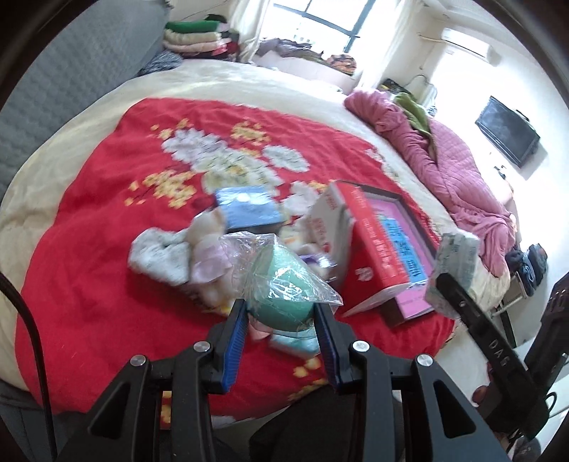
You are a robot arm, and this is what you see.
Where along the depth axis is the spot at (350, 260), counting from the camera in centimetres? A rough figure will do. Answer: 27
Where along the depth axis is the spot at (187, 123), counting from the camera in centimetres? A rough figure will do. Answer: 44
Where along the depth axis is the spot at (115, 333), counting from the camera in centimetres? A rough figure will do. Answer: 17
Where along the depth axis is the spot at (286, 372), counting from the camera in centimetres? A rough figure will do. Answer: 22
Where along the depth axis is the spot at (403, 91), counting from the camera in centimetres? A rough figure will do. Answer: 226
